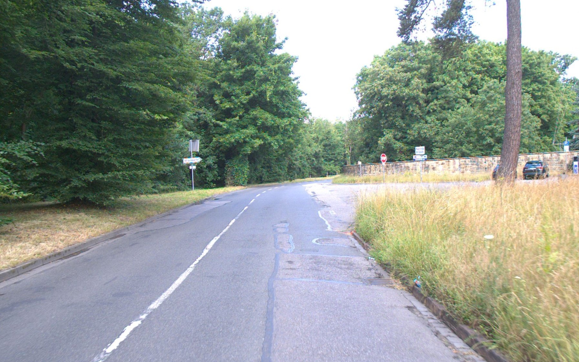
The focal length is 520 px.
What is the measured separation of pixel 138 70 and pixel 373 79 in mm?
63363

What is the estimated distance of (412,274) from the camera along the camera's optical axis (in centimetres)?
734

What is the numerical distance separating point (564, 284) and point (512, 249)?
1.69 ft

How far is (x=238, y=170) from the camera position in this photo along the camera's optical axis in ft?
181

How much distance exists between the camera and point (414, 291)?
7217 mm

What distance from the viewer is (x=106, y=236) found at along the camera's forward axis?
14419 millimetres

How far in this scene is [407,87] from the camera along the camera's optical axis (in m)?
74.2

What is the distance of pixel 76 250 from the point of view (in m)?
12.3

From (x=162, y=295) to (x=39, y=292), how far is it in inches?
87.5

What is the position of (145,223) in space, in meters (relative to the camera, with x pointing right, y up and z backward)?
(-4.87, -1.38, -17.72)

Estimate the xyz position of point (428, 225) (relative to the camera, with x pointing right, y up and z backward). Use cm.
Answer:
(215, -66, -813)

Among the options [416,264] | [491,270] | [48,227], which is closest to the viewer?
[491,270]

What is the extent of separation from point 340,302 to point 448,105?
77580 millimetres

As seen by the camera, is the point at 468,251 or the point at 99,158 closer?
the point at 468,251

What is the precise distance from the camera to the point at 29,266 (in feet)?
32.6

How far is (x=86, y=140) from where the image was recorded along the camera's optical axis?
59.9 ft

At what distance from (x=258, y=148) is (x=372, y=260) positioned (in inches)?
2201

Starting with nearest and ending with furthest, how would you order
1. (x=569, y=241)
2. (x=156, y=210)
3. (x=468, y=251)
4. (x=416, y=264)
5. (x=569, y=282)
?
(x=569, y=282) < (x=569, y=241) < (x=468, y=251) < (x=416, y=264) < (x=156, y=210)

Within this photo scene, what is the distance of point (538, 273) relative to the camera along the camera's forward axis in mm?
4755

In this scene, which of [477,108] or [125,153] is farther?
[477,108]

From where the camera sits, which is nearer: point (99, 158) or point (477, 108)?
point (99, 158)

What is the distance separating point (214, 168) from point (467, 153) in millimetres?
32604

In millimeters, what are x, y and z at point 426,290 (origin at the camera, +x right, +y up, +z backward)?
(1734, -1319, -6603)
